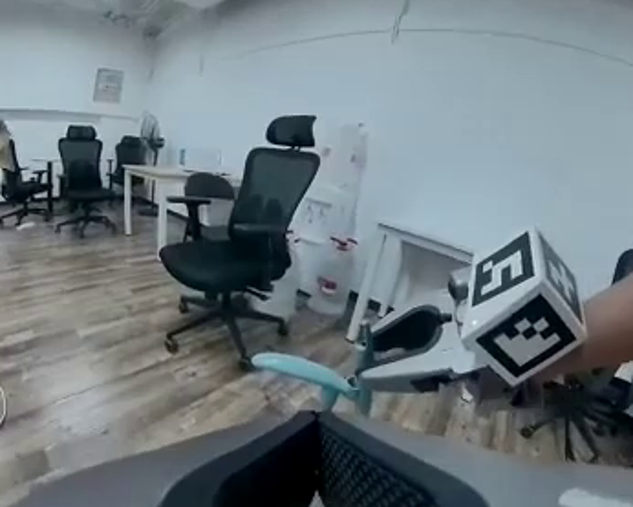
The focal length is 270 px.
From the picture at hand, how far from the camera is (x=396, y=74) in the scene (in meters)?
1.837

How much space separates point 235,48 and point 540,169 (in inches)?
123.94

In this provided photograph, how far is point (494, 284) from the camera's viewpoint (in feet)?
0.560

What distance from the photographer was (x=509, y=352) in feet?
0.504

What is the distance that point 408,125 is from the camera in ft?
6.040

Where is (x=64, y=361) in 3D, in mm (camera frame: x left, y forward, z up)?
(1134, 915, -453)

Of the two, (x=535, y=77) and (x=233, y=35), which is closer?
(x=535, y=77)

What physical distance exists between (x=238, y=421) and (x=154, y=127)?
12.703ft

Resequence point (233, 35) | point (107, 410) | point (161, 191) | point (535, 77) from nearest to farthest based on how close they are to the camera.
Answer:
point (107, 410) < point (535, 77) < point (161, 191) < point (233, 35)

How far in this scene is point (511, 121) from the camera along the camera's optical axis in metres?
1.469

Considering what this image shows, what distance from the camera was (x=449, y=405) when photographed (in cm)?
120.4

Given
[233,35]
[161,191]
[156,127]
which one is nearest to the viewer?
[161,191]

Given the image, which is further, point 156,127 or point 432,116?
point 156,127

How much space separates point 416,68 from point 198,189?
1.770m

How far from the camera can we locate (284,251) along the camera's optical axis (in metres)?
1.348

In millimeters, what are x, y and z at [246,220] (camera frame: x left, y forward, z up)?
(385, 1491, 185)

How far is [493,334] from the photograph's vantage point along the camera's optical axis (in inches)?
6.05

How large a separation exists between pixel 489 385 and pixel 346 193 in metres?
1.917

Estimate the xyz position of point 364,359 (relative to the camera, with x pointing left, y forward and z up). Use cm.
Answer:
(-4.9, 25.9, -10.5)

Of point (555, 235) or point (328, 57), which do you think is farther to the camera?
point (328, 57)

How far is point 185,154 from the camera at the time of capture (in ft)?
8.361

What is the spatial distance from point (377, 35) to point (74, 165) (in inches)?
125.30

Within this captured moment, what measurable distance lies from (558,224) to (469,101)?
958 mm
